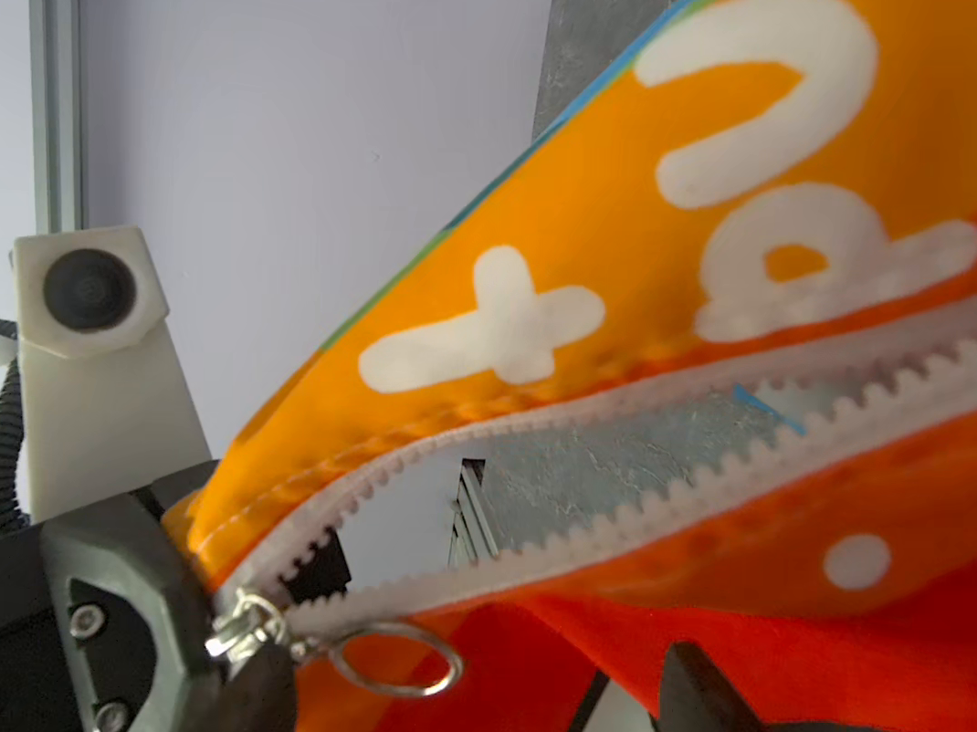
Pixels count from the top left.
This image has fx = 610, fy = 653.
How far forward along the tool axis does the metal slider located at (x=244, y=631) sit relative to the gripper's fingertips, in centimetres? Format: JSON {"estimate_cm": 0.9}
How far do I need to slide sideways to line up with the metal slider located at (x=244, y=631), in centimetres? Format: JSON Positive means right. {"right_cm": -3.7}
